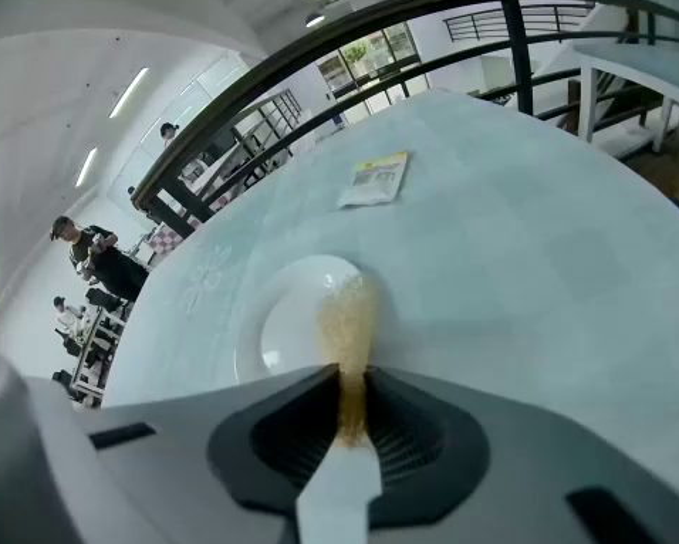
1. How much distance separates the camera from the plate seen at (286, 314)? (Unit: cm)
22
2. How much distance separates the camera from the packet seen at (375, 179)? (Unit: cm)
27
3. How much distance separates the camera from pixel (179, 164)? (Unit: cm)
63
